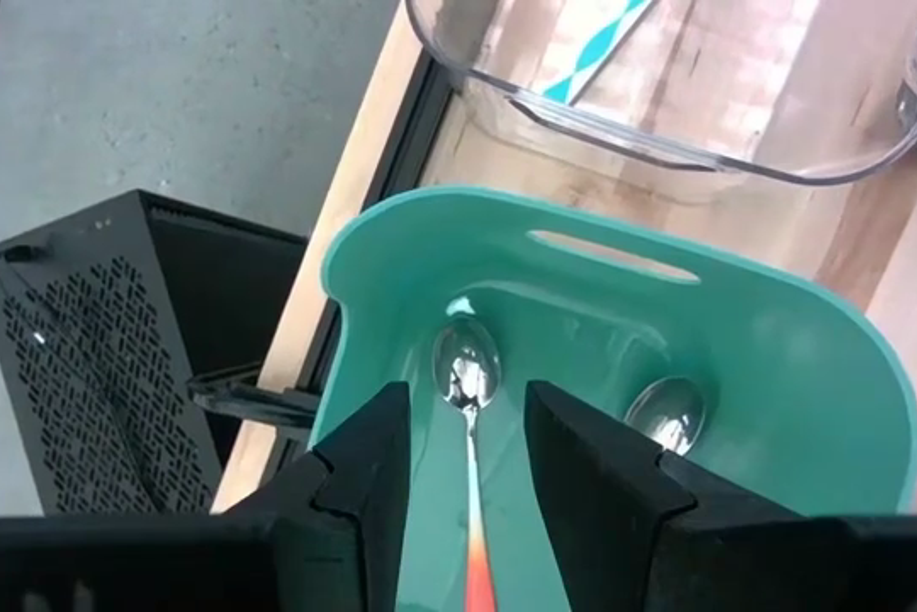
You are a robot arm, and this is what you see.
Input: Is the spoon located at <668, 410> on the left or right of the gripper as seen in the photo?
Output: Right
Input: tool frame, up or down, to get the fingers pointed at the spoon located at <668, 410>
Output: Down
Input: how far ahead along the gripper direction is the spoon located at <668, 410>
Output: 0.122 meters
